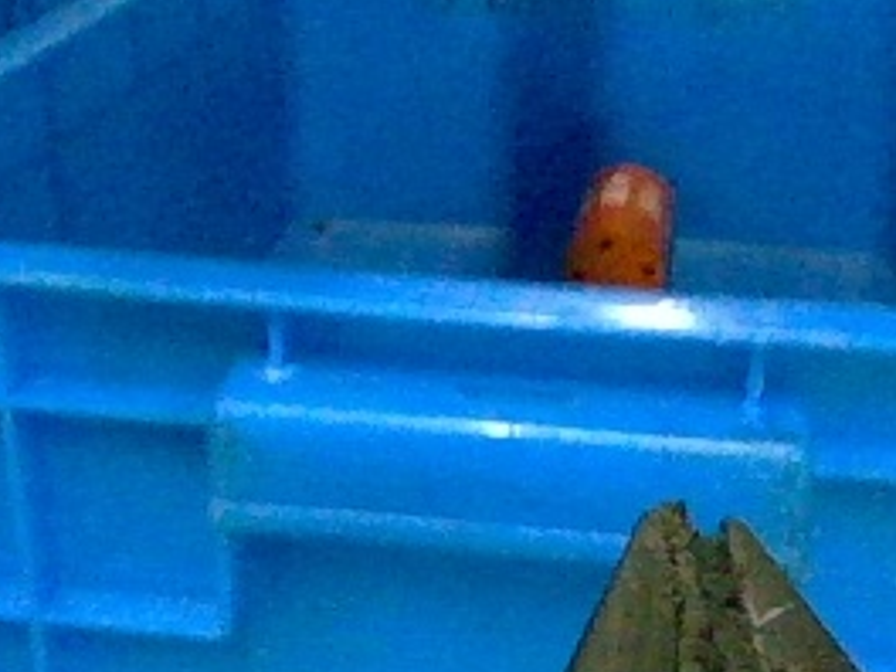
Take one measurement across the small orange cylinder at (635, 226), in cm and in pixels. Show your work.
True size ≈ 4.5 cm
Endpoints: (573, 223), (672, 229)
Size in the image = √((672 - 573)² + (229 - 223)²) = 99 px
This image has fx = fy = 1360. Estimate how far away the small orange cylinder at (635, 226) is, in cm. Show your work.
Depth = focal length × true size / size in the image = 1360 × 4.5 / 99 = 61.8 cm
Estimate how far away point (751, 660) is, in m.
0.08
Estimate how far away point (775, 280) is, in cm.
65.1
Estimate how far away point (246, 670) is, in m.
0.28
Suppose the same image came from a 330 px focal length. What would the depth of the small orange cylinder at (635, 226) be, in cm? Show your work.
Depth = focal length × true size / size in the image = 330 × 4.5 / 99 = 15.0 cm
